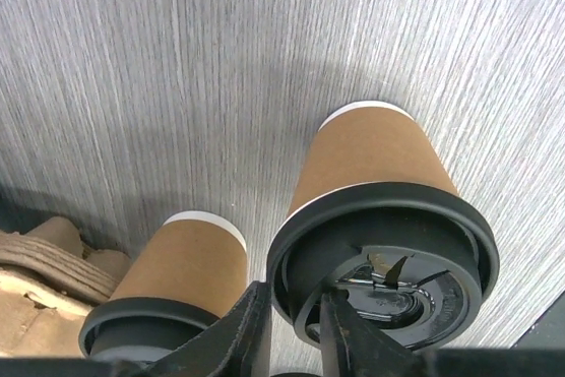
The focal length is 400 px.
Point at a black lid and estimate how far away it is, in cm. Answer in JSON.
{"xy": [410, 252], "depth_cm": 12.4}
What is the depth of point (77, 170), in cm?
24.4
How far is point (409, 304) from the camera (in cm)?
15.0
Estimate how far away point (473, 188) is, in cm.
24.0
